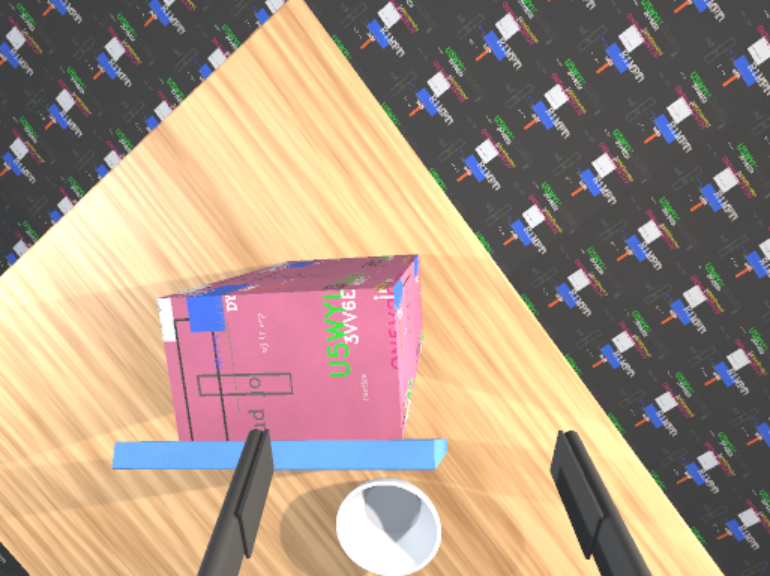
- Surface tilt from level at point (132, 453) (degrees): 25
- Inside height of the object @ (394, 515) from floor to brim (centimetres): 3
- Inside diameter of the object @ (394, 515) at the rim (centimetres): 8
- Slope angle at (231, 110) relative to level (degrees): 0
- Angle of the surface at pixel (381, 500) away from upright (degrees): 90
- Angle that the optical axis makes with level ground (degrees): 79
